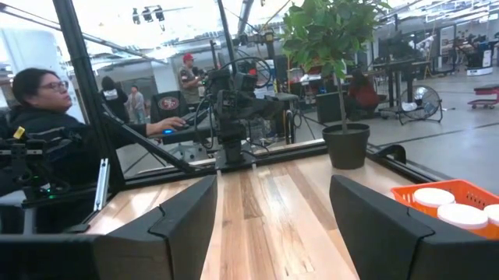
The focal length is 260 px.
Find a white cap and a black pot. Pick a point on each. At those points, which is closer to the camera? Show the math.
White cap: pixel (433, 197), depth ~ 34.1 cm
Black pot: pixel (347, 145), depth ~ 61.3 cm
Comparison: 34.1 < 61.3
Answer: white cap
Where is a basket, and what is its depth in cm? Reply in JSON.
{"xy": [472, 195], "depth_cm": 37.7}
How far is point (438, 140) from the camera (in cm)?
301.3
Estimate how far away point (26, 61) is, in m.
3.128
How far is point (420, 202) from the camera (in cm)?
34.1
